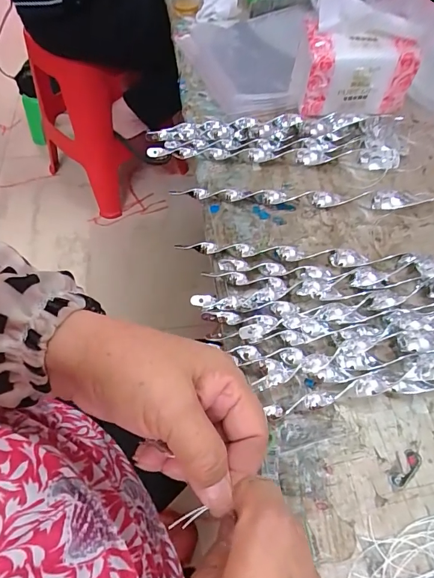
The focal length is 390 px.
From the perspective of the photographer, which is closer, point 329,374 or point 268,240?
point 329,374

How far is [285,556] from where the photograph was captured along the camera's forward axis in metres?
0.137

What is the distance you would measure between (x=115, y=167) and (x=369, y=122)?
1.137 m

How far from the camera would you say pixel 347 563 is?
24.6cm

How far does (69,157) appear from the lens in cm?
138.4

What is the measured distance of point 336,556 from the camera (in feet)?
0.815

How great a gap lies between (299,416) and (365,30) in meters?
0.505

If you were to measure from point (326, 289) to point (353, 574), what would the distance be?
0.212 m

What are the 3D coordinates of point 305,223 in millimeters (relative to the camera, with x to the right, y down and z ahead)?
(95, -71, 419)

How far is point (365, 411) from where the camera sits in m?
0.304

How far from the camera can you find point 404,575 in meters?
0.243

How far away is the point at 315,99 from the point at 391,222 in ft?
0.712

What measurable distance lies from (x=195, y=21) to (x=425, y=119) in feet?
1.550

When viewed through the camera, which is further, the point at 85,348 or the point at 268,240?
the point at 268,240

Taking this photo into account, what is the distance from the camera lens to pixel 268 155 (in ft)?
1.544

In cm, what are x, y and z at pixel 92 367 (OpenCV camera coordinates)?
(-5.8, 3.7, 18.1)

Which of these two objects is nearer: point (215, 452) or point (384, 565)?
point (215, 452)

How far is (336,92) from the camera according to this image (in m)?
0.517

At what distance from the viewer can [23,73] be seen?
1541 mm

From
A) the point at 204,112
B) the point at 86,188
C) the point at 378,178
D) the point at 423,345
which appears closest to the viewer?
the point at 423,345

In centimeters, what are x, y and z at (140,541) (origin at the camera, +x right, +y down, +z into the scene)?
(-4.8, 15.8, 24.2)

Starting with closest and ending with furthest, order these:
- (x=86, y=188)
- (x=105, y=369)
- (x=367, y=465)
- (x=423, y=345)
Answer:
(x=105, y=369), (x=367, y=465), (x=423, y=345), (x=86, y=188)

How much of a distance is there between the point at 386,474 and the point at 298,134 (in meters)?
0.376
